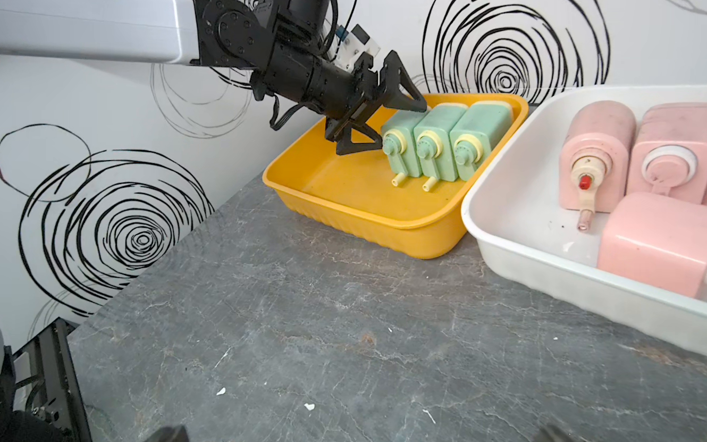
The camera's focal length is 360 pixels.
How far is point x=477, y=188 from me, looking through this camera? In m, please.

Close to 0.355 m.

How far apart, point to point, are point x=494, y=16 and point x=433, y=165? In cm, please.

Roughly 28.0 cm in a straight line.

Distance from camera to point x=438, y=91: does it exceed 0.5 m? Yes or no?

Yes.

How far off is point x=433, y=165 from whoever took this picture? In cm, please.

47.5 cm, roughly.

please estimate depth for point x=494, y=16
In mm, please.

Close to 577 mm.

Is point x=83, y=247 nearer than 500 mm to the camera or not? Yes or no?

No.

